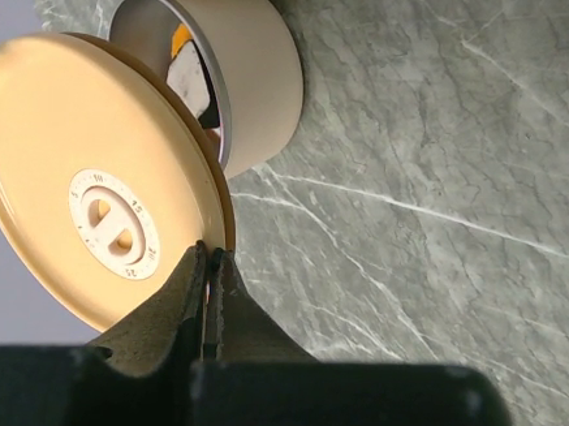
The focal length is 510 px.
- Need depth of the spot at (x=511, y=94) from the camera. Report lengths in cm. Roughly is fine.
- That's 21 centimeters.
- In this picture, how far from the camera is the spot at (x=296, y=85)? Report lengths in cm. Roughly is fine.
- Looks like 28 centimeters.
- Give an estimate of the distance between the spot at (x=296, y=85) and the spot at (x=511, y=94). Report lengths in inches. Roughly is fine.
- Somewhere around 4 inches.
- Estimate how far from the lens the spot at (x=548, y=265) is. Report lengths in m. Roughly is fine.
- About 0.23 meters.
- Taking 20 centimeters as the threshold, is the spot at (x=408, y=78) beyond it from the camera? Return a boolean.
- True
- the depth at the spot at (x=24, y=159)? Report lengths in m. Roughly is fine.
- Roughly 0.18 meters from the viewpoint.
